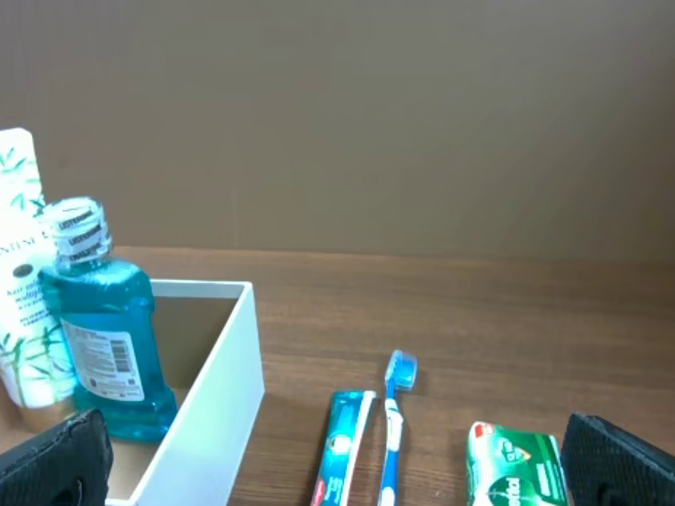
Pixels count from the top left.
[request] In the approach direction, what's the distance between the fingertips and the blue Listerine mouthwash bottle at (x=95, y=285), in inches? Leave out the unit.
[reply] 7.0
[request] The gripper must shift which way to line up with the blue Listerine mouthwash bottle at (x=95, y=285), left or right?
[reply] left
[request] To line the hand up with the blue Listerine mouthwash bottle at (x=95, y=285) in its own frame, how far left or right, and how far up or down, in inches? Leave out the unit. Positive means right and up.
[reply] (-6.0, -2.3)
